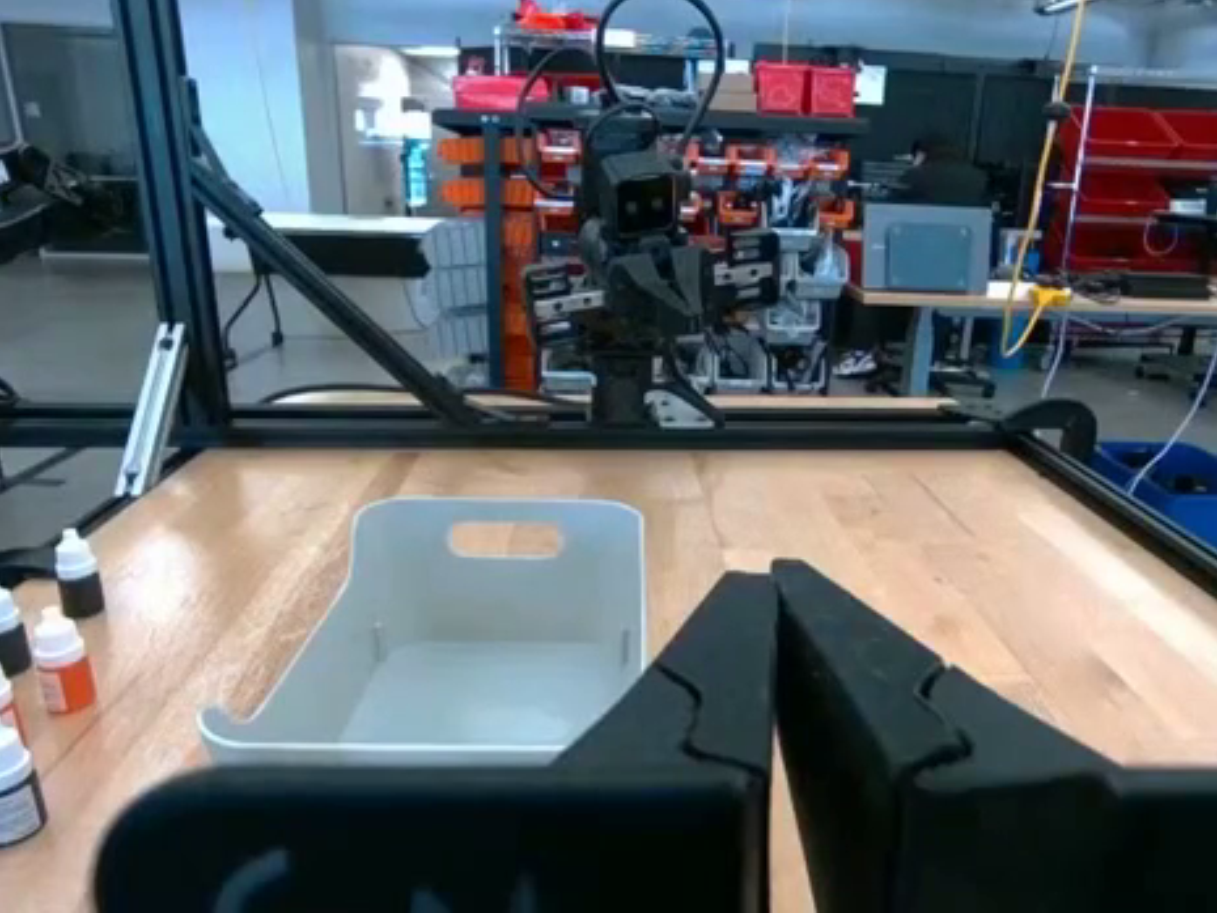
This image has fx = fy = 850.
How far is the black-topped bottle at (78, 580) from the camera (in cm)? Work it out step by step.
Actual size: about 4.9 cm
Opposite edges: (70, 529), (85, 616)
Size in pixels = sqrt((85 - 70)^2 + (616 - 529)^2) = 88 px
Distance = focal length * actual size / size in pixels = 850 * 4.9 / 88 = 47.3 cm
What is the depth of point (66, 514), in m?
2.502
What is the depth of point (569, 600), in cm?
43.4
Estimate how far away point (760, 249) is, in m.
0.606
